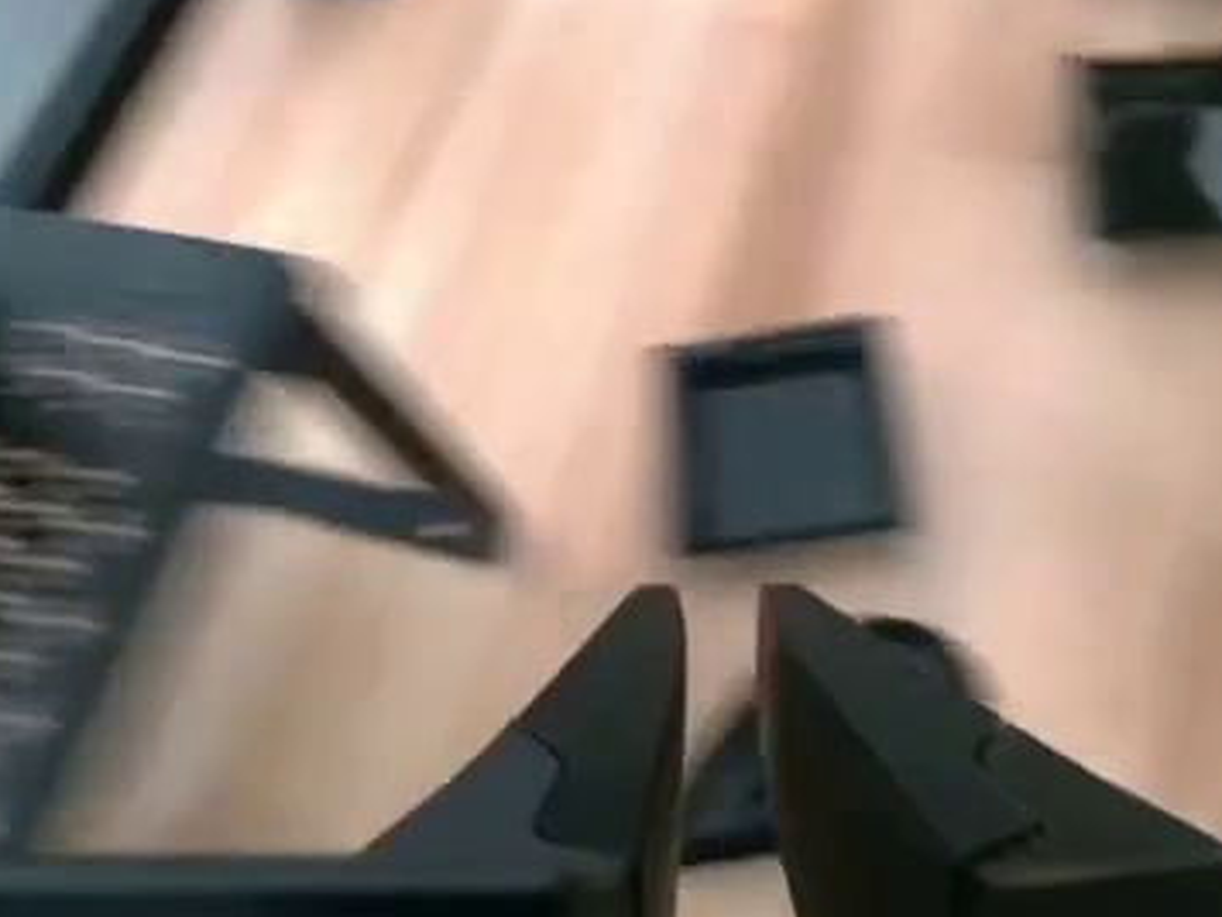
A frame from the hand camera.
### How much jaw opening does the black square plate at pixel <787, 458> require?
2.2 in

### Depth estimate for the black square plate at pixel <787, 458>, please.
11.6 in

